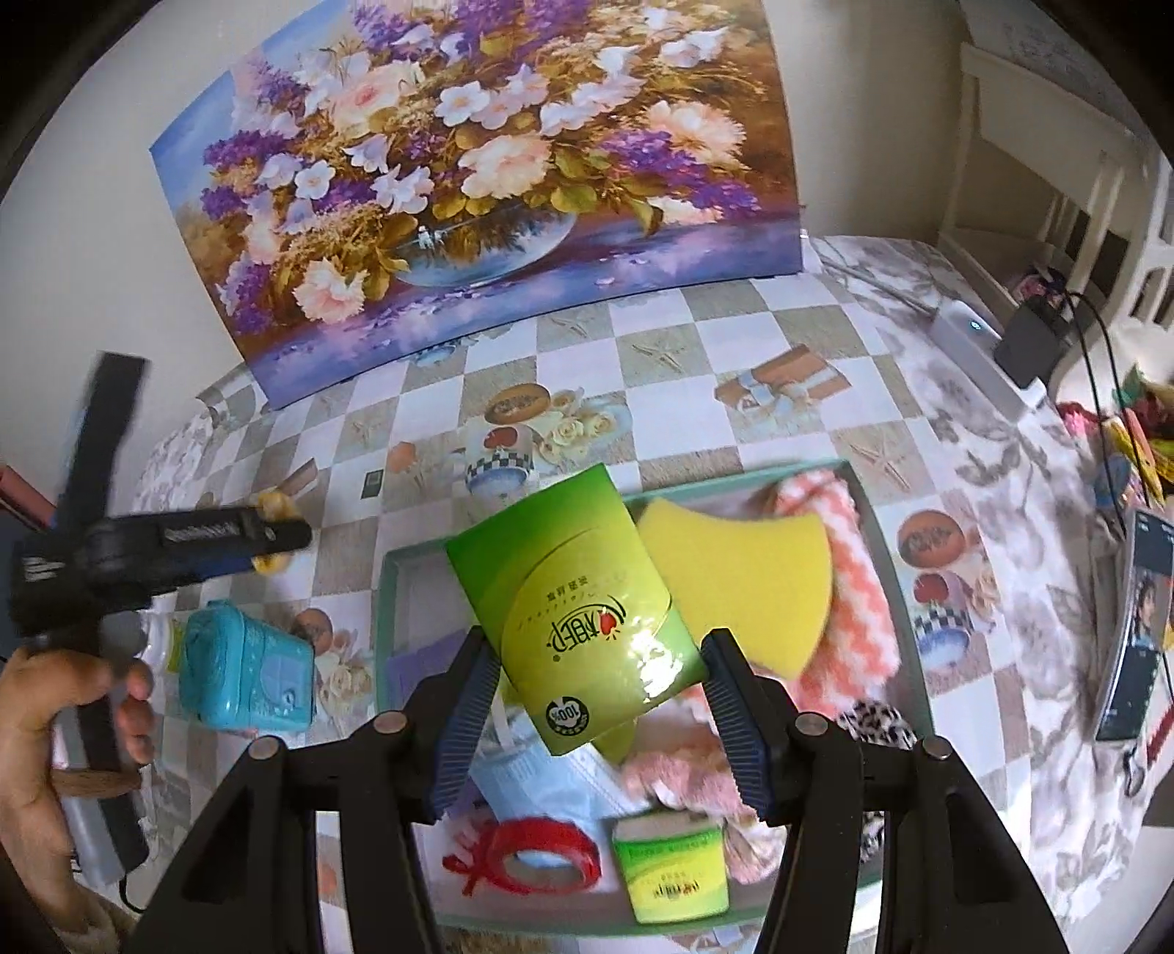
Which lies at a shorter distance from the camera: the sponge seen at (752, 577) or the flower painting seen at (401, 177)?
The sponge
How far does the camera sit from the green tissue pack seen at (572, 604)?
11 cm
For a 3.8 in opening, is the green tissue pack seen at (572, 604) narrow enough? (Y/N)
Y
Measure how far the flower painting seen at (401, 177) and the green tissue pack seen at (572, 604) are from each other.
38 cm
